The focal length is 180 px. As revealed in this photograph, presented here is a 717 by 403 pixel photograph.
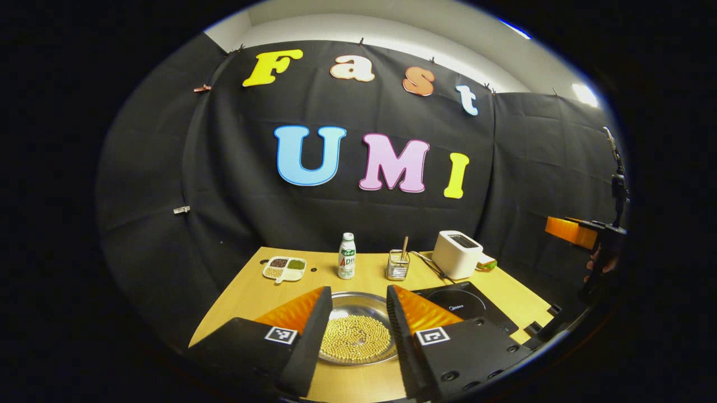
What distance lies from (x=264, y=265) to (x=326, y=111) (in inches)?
33.02

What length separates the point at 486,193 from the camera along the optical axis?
989 millimetres

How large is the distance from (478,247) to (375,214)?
53.1cm

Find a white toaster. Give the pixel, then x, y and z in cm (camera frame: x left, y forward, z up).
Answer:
(457, 254), at (-37.6, 58.3, -21.4)

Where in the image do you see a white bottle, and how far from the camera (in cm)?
[346,256], 60.2 cm

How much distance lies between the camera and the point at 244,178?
0.72 metres

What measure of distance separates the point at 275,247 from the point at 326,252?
26.9 cm

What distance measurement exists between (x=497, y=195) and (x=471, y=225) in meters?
0.31

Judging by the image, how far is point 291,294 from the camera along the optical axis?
0.50 meters

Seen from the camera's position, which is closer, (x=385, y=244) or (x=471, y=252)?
(x=471, y=252)

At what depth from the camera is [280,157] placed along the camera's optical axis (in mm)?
751

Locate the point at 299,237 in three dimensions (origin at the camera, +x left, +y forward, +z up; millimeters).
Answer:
(295, 859, -182)

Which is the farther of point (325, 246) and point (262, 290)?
point (325, 246)

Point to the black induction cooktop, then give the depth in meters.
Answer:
(468, 304), 0.382 meters

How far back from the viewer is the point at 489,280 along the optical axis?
0.53 meters

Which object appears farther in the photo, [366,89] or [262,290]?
[366,89]

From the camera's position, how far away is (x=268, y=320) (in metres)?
0.08

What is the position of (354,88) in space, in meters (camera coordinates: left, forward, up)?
(0.021, 0.728, 0.677)

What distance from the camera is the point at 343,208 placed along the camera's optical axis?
87.7 centimetres

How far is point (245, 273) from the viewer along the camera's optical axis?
1.812 feet

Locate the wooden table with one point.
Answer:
[251,294]

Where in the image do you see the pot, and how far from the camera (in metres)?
(358, 337), 0.344 metres
